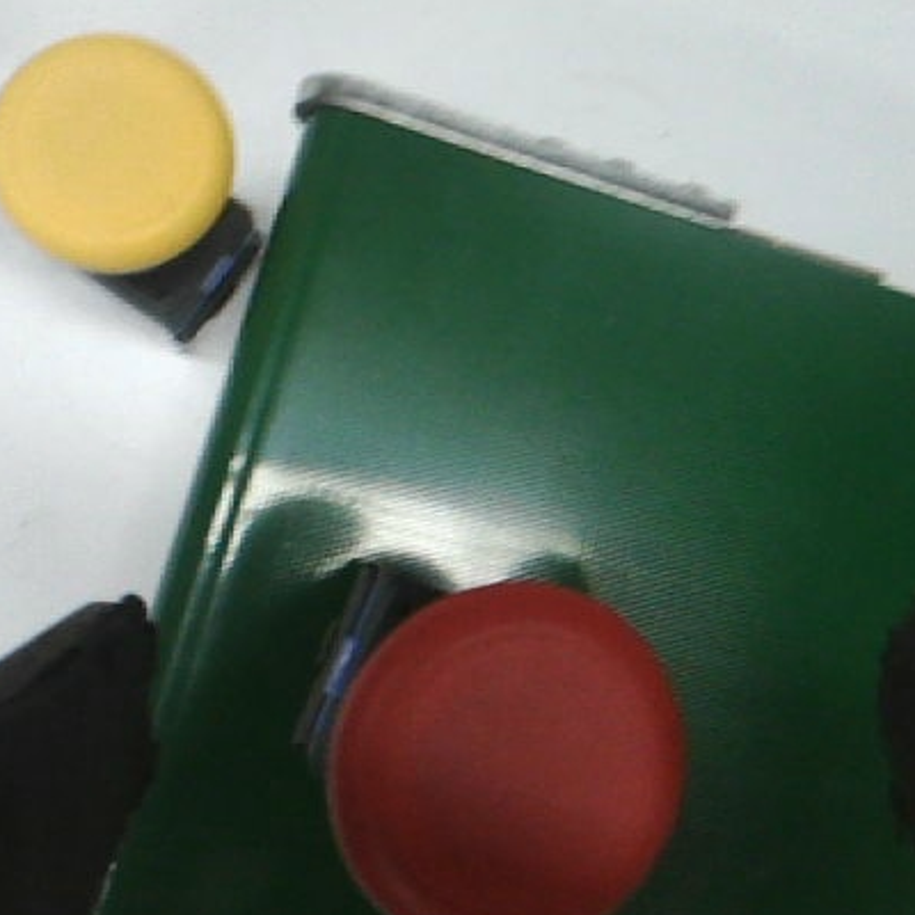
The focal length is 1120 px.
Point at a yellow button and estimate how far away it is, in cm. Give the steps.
Position in the image: (106, 131)
Endpoints: (25, 65), (198, 238)
Apparent size = sqrt((198 - 25)^2 + (238 - 65)^2) = 245 px
Physical size: about 3.8 cm
Depth = focal length * physical size / apparent size = 1120 * 3.8 / 245 = 17.4 cm
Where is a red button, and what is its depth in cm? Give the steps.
Position in the image: (508, 765)
Endpoints: (330, 769), (685, 769)
Apparent size = 685 - 330 = 355 px
Physical size: about 4.2 cm
Depth = focal length * physical size / apparent size = 1120 * 4.2 / 355 = 13.3 cm
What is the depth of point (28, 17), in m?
0.255
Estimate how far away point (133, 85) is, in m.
0.185
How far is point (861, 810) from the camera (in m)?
0.206
